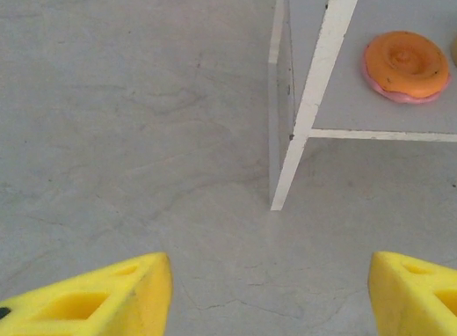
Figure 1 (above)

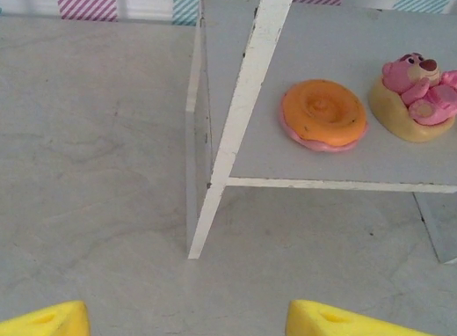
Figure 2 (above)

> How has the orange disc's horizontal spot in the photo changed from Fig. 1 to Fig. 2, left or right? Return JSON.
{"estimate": "left"}
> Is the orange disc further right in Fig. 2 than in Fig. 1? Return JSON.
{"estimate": "no"}
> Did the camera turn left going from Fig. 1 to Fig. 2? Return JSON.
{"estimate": "no"}
